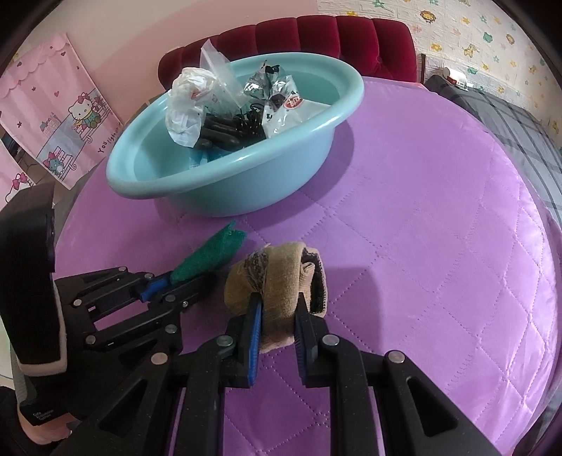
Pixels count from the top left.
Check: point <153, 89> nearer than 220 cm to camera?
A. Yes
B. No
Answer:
A. Yes
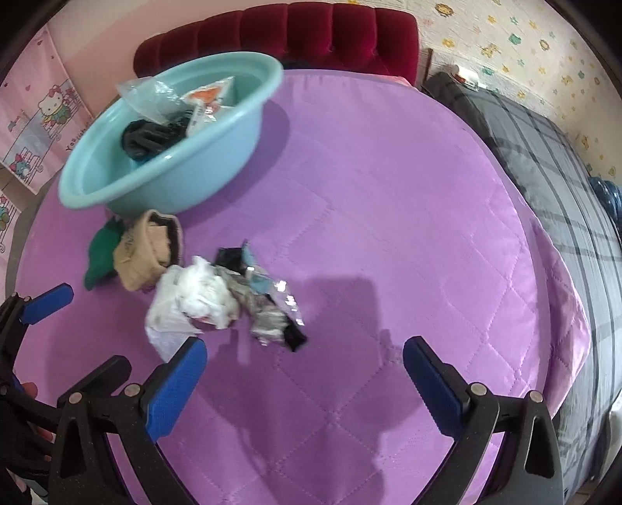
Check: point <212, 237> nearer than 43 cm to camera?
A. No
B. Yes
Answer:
B. Yes
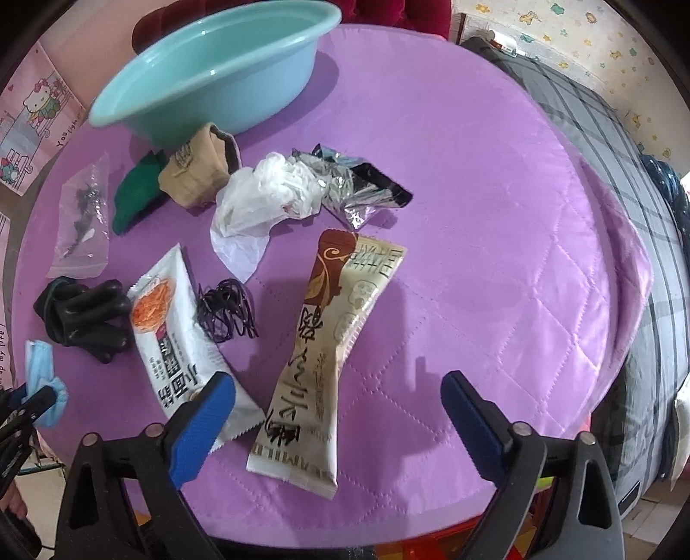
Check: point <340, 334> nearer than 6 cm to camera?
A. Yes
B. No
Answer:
B. No
